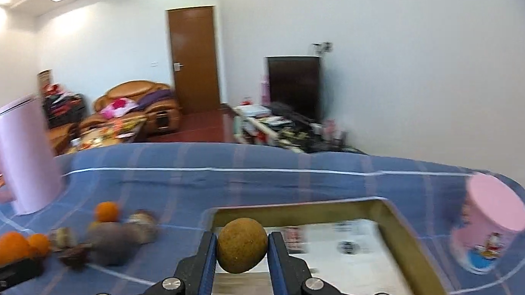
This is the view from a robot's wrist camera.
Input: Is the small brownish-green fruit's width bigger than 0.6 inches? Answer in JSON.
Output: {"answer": true}
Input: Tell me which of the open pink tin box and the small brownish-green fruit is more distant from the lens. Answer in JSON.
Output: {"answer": "open pink tin box"}
